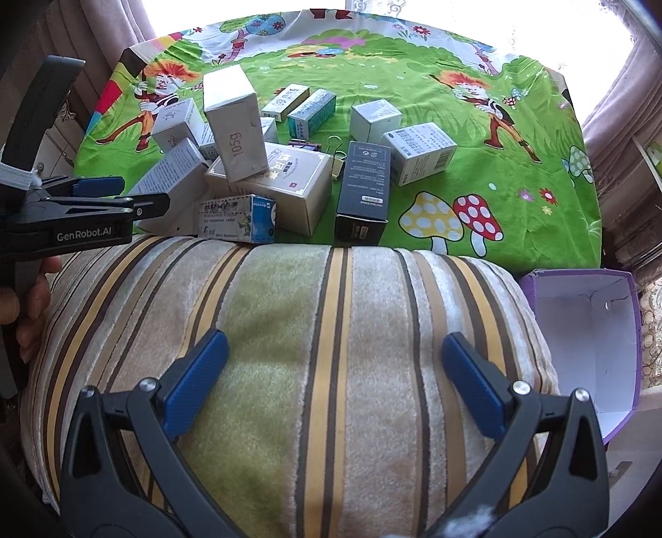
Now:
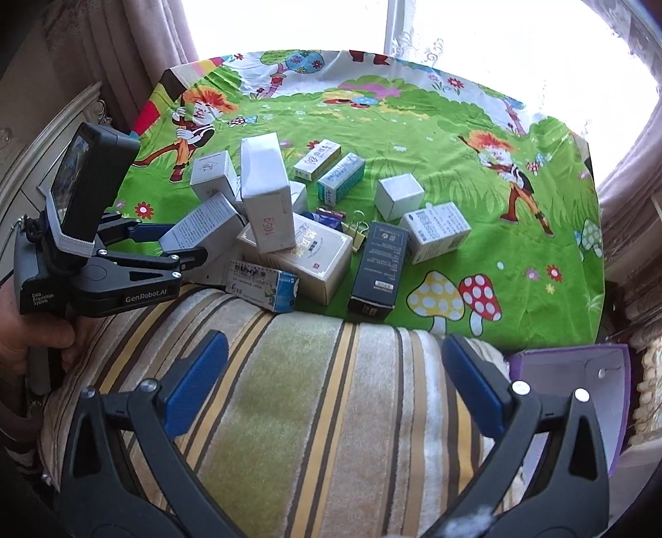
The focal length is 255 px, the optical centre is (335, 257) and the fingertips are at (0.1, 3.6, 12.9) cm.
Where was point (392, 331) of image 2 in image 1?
[389, 250]
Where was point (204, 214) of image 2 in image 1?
[169, 164]
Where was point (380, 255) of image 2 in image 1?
[364, 171]
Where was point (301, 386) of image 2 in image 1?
[290, 316]
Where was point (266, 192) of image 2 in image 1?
[230, 102]
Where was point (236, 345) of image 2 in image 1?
[210, 282]
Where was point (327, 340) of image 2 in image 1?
[315, 262]
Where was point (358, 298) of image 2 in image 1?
[345, 215]
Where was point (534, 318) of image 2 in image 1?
[536, 238]
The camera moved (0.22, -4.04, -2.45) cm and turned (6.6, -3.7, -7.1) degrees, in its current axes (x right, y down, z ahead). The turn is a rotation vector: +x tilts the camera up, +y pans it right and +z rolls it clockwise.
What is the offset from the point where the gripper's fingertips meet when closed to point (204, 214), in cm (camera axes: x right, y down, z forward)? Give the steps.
Same point in image 1: (169, 164)
Lens distortion: too large to triangulate
Estimated depth ≈ 22.3 cm
Right of the camera ≈ -12.7 cm
Down from the camera ≈ -4.2 cm
From the fingertips = (right, down, depth) - fingertips = (-12.7, -4.2, 22.3) - (0.1, 3.6, 12.9) = (-12.8, -7.8, 9.4) cm
If I closed now, would that point be between the fingertips? no
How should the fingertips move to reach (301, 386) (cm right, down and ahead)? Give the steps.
Same point in image 1: (290, 316)
Lens distortion: too large to triangulate
Estimated depth ≈ 14.1 cm
Right of the camera ≈ -2.1 cm
Down from the camera ≈ 7.9 cm
From the fingertips = (right, down, depth) - fingertips = (-2.1, 7.9, 14.1) - (0.1, 3.6, 12.9) = (-2.2, 4.3, 1.2) cm
If I closed now, would that point be between the fingertips? no
